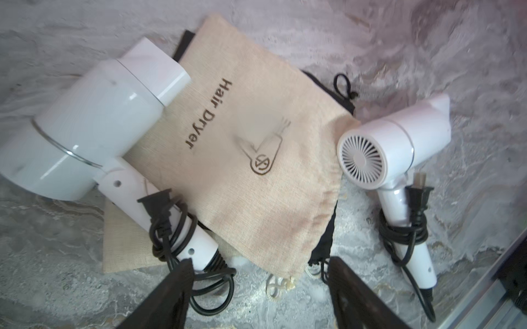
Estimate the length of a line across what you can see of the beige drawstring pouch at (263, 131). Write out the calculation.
Actual span ~ 20.1 cm
Opposite edges: (202, 222), (303, 73)
Apparent span = sqrt((303 - 202)**2 + (222 - 73)**2) = 180 px
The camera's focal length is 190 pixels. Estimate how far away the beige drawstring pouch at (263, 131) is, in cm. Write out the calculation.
Depth = focal length * actual span / apparent span = 190 * 20.1 / 180 = 21.2 cm
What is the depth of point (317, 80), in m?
0.241
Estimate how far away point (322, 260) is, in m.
0.214
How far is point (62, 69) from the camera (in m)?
0.214
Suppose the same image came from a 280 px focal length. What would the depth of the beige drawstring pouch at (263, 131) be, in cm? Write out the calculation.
Depth = focal length * actual span / apparent span = 280 * 20.1 / 180 = 31.3 cm
